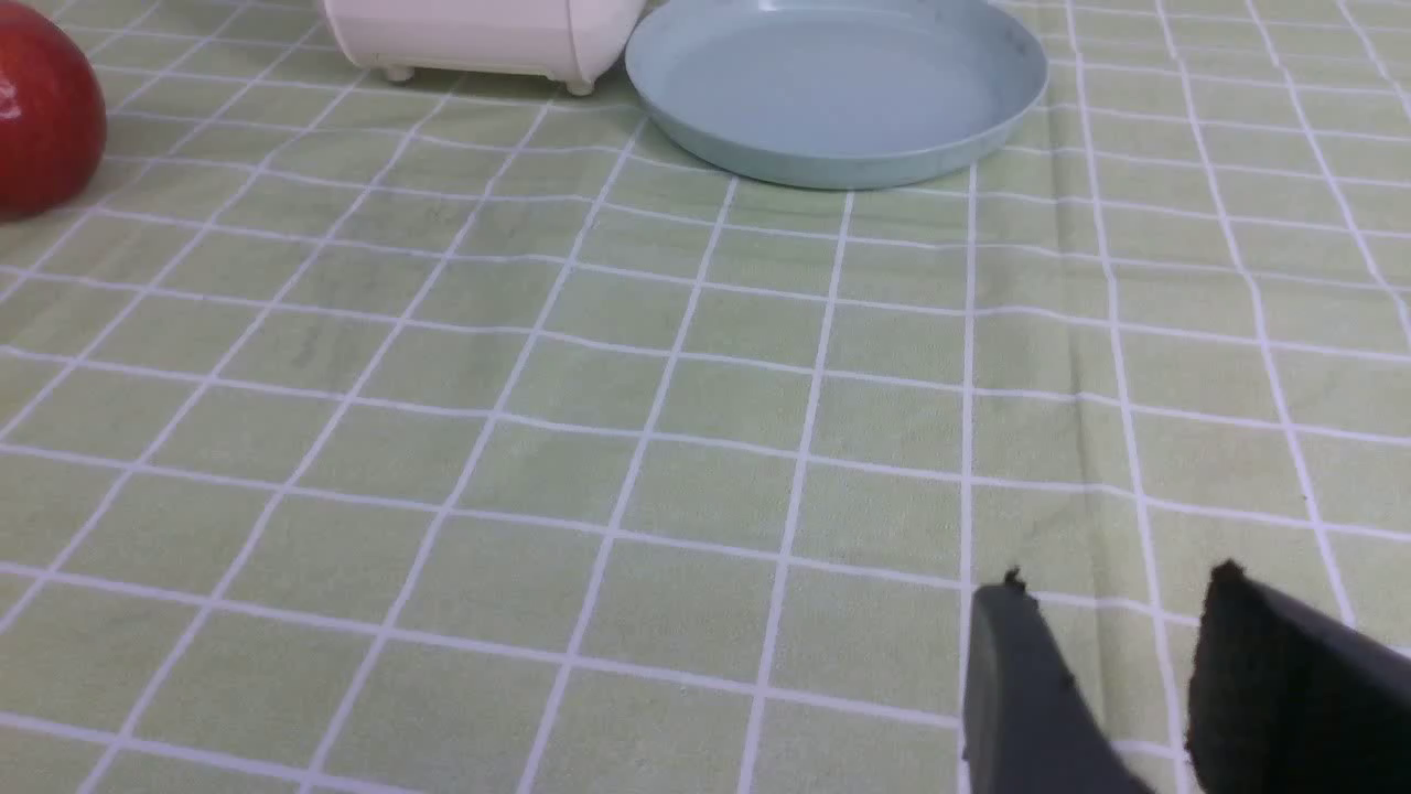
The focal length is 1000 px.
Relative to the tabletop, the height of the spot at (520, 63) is 2.5 cm.
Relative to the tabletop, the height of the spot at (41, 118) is 4.3 cm.
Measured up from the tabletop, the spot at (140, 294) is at 0.0 cm.
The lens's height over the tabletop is 21.5 cm.
